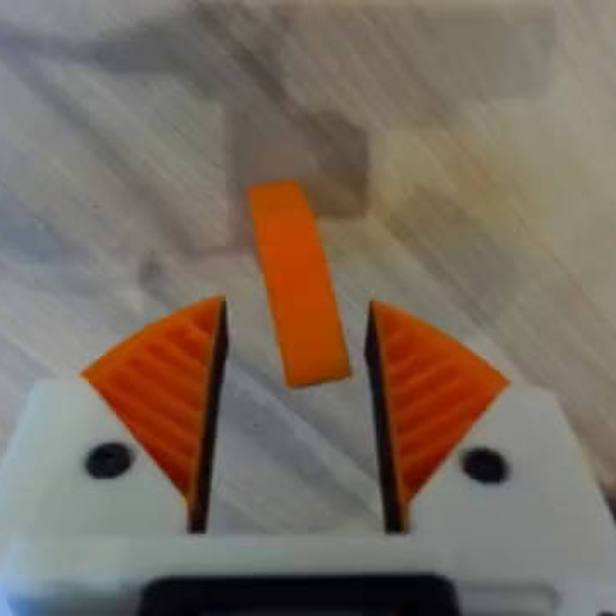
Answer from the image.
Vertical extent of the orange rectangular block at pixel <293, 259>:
89mm
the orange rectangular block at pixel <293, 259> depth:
192mm
